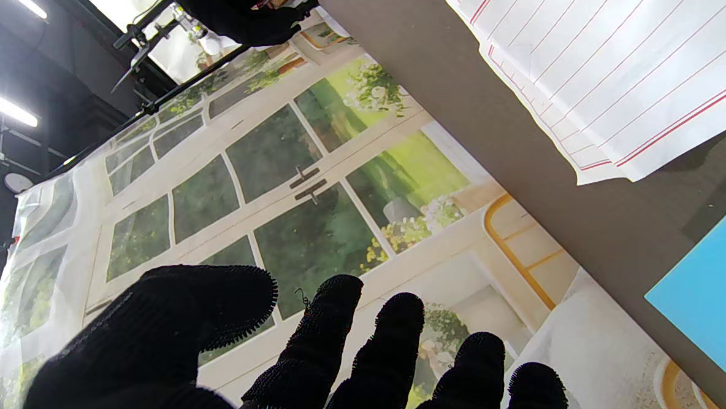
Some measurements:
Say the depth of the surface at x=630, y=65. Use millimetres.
Approx. 214 mm.

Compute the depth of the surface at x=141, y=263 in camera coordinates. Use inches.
Approx. 27.2 in.

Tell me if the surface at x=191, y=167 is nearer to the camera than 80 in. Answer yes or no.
Yes.

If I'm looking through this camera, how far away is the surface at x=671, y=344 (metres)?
Approx. 0.389 m.

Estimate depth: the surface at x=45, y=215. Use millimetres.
Approx. 918 mm.

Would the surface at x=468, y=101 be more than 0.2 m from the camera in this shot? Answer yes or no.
Yes.

